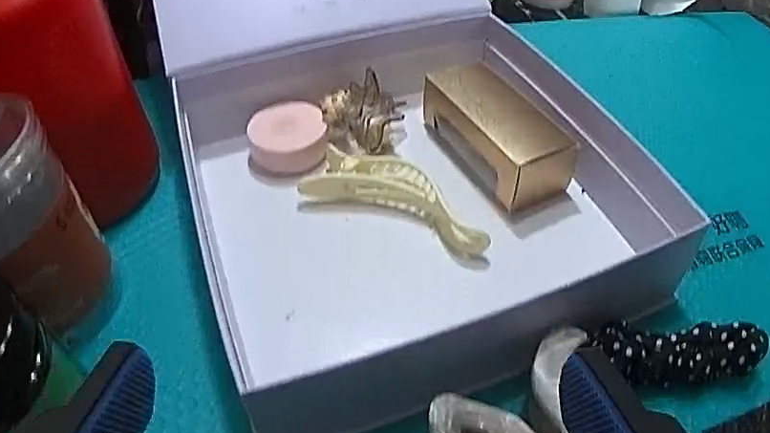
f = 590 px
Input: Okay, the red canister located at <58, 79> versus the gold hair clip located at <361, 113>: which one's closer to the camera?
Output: The red canister
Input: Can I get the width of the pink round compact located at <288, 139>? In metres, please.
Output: 0.05 m
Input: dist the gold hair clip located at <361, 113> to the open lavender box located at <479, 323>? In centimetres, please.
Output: 17 cm
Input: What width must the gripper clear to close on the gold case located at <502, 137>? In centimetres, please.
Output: 5 cm
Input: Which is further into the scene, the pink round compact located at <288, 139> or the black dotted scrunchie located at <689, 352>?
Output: The pink round compact
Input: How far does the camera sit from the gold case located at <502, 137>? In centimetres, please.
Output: 31 cm
